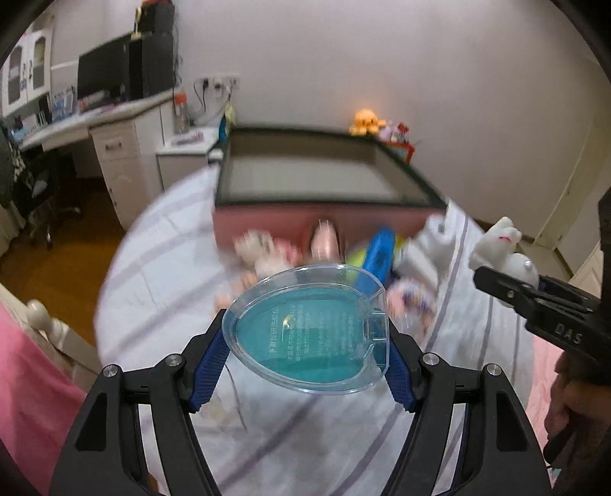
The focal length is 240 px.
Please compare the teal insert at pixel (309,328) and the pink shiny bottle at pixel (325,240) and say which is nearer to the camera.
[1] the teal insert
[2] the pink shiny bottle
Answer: [1] the teal insert
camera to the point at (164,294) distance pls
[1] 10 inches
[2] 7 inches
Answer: [2] 7 inches
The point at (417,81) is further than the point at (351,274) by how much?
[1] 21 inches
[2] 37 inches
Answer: [2] 37 inches
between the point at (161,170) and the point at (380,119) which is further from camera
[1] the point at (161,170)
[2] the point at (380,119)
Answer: [2] the point at (380,119)
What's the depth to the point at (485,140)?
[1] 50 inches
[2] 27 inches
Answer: [1] 50 inches
